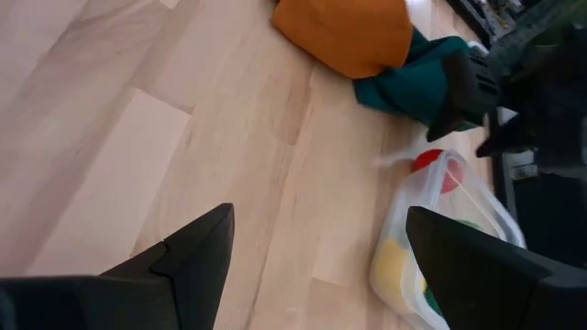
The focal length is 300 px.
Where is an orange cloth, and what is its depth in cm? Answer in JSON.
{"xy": [353, 32], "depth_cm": 29.1}
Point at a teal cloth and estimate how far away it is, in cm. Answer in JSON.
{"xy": [404, 92], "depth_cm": 34.5}
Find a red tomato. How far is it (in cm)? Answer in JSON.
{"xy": [457, 173], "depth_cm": 31.7}
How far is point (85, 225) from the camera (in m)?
0.17
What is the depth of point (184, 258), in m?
0.07
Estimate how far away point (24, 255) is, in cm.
15.6
